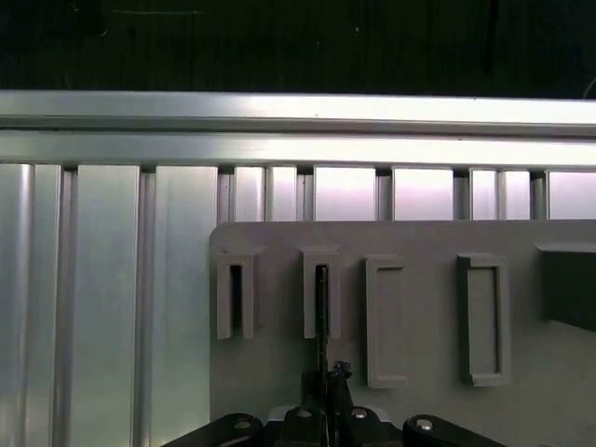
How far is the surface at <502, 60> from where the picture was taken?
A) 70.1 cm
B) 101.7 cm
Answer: B)
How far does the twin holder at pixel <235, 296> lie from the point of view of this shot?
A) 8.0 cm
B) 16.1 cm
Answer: B)
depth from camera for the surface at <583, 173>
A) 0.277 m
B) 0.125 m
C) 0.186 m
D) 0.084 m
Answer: C)
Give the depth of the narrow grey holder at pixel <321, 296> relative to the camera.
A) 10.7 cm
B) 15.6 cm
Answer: B)
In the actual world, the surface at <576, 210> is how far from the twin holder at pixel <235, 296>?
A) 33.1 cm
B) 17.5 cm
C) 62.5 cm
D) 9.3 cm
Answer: B)
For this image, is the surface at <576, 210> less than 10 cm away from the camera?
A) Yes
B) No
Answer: B)
